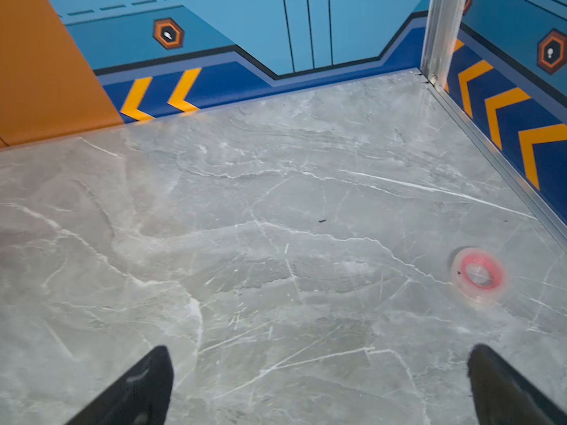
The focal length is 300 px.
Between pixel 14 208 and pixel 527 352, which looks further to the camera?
pixel 14 208

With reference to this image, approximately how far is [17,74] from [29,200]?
20.3 cm

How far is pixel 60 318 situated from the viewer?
34.0cm

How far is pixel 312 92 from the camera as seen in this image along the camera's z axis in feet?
1.689

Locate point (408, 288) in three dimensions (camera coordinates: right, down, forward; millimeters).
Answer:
(122, 68, 281)

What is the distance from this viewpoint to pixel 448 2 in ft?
1.428

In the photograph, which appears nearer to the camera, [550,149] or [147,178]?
[550,149]

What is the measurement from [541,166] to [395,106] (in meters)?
0.216

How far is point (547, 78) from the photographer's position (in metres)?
0.311

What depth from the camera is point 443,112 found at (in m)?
0.423

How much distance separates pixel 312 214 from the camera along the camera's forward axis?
1.171 feet

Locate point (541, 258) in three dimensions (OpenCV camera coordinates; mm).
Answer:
(258, 43, 269)

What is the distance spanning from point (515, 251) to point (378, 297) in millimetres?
149

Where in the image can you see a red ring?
[478, 275]

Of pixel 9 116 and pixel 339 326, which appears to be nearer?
pixel 339 326

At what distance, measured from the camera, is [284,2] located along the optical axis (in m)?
0.459

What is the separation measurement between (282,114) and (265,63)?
10.5 centimetres

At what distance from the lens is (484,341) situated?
0.241 meters
